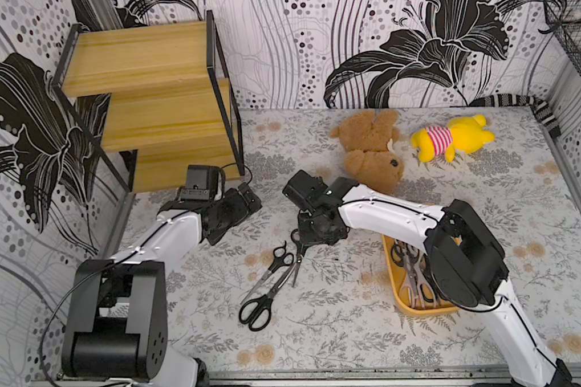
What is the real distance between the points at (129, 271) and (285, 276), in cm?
46.5
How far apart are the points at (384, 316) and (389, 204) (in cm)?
33.8
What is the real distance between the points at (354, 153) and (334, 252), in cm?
23.8
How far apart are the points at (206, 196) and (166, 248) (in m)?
0.199
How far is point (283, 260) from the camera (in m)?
0.941
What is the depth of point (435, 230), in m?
0.570
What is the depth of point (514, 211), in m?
1.019
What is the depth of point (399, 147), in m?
1.153
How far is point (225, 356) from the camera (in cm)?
81.6
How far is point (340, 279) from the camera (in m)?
0.912
